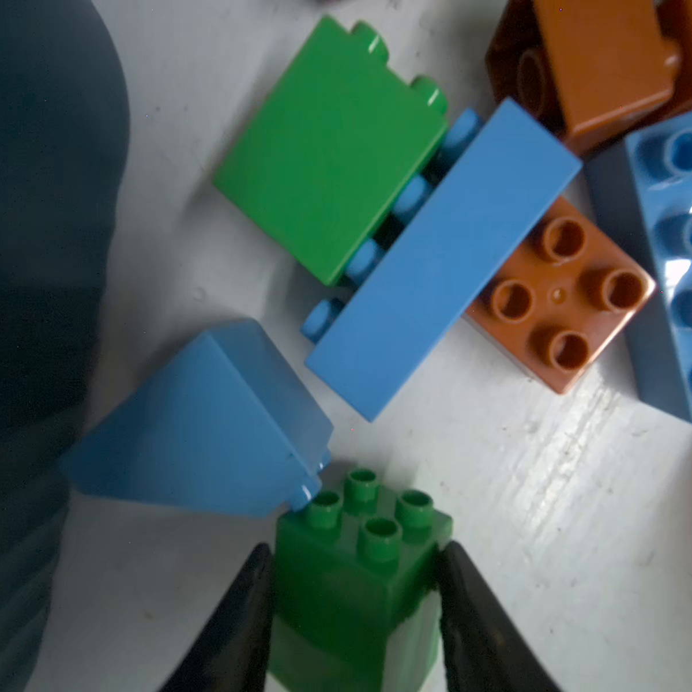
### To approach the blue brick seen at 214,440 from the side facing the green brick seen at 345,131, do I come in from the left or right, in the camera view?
right

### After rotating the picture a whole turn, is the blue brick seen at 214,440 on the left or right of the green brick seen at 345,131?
left

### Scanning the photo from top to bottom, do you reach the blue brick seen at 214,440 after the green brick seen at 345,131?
yes

